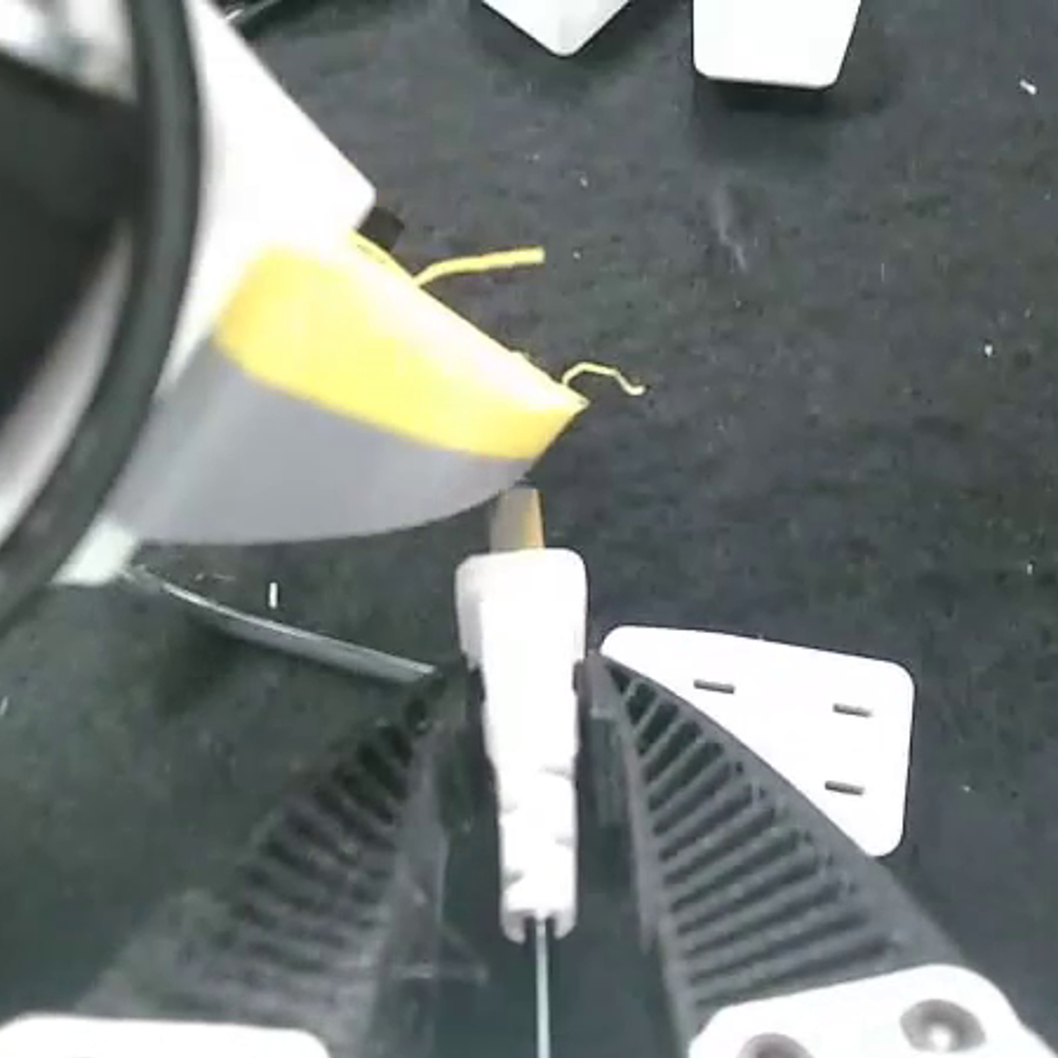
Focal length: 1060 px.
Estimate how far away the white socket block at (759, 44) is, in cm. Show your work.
Physical span: about 3.1 cm
Opposite edges: (694, 44), (849, 44)
Span in the image = 849 - 694 = 155 px
Depth = focal length * physical span / span in the image = 1060 * 3.1 / 155 = 21.2 cm
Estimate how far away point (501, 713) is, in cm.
11.9
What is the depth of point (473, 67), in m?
0.227
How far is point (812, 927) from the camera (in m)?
0.086
